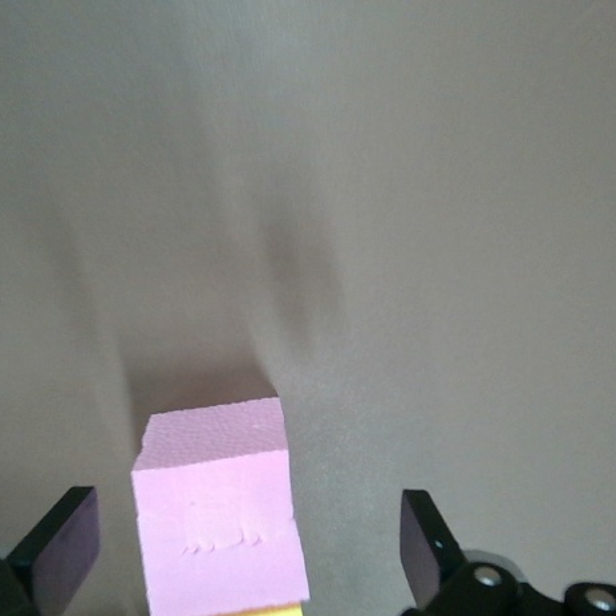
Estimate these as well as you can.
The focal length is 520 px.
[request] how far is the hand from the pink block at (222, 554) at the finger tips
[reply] My estimate: 18 millimeters.
